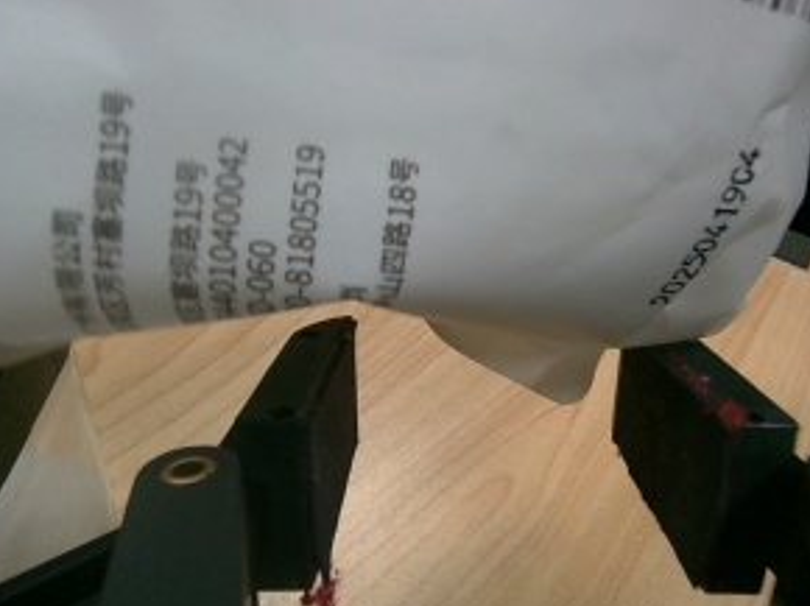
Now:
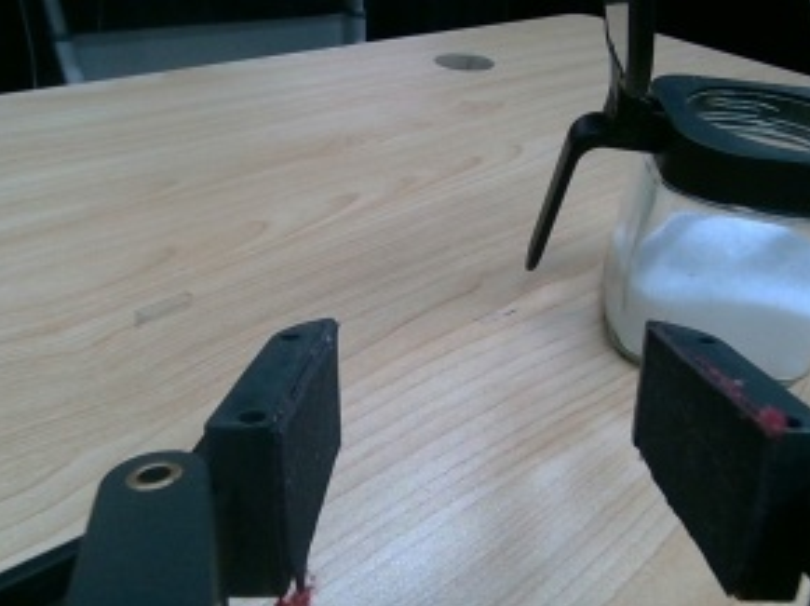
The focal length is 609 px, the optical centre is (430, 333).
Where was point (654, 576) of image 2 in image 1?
out of view
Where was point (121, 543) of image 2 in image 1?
on the gripper
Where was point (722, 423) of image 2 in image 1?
on the gripper
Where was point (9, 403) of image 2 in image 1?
out of view
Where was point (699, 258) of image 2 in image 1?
out of view
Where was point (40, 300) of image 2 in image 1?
out of view
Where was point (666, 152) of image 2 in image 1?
out of view
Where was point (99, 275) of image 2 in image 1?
out of view
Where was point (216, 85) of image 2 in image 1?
out of view
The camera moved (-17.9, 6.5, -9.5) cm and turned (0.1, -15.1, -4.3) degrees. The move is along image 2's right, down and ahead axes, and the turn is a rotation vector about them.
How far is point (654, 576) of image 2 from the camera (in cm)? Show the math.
Same point in image 1: out of view, so can't triangulate
Depth ≈ 15.3 cm
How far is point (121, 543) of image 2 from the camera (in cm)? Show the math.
Same point in image 1: it moves with the camera, so can't triangulate
Depth ≈ 5.6 cm
